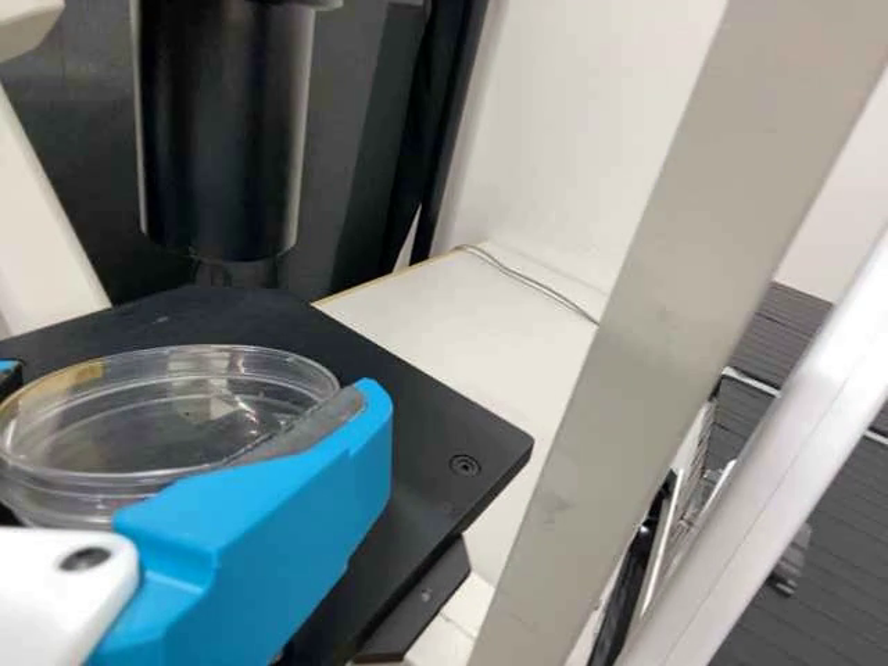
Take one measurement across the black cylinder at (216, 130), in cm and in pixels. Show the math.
Actual span ≈ 4.3 cm
Endpoints: (138, 130), (304, 130)
Span in pixels = 304 - 138 = 166 px
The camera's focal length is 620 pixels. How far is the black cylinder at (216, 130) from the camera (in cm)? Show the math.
Depth = focal length · actual span / span in pixels = 620 · 4.3 / 166 = 16.1 cm
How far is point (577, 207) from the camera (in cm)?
88.6
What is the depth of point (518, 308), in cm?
80.3
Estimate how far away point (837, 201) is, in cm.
70.4
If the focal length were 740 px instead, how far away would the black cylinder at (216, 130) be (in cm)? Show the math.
Depth = focal length · actual span / span in pixels = 740 · 4.3 / 166 = 19.2 cm
